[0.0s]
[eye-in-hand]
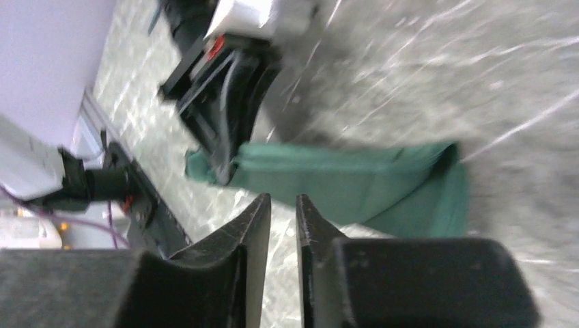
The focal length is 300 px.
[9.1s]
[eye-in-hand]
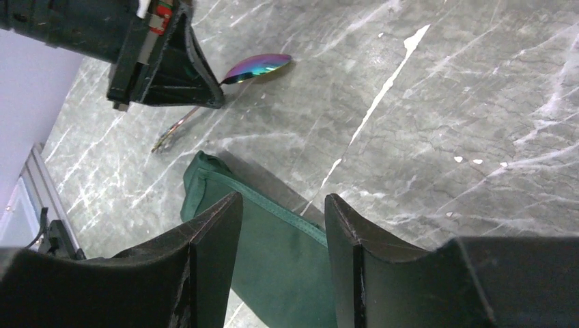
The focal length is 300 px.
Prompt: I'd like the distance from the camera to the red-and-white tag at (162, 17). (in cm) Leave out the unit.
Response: 18.3

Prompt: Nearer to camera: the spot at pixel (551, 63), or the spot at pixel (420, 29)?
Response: spot at pixel (551, 63)

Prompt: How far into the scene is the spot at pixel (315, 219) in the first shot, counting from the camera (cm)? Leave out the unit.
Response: 10.4

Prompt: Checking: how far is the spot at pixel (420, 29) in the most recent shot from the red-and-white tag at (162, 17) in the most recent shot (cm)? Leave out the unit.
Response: 17.6

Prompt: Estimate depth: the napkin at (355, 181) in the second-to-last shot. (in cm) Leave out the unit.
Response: 25.5

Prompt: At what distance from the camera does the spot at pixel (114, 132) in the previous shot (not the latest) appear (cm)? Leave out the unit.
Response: 58.5

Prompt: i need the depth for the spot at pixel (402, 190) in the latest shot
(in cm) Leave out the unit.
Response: 20.3

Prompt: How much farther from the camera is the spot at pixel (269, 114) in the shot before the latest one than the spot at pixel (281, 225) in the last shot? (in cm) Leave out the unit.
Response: 11.7

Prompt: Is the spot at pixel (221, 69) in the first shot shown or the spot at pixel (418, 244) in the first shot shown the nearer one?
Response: spot at pixel (418, 244) in the first shot shown

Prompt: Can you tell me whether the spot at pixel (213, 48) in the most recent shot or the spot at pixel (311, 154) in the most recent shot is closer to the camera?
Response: spot at pixel (311, 154) in the most recent shot

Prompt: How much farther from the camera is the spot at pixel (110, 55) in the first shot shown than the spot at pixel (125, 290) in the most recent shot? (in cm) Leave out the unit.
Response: 54.9

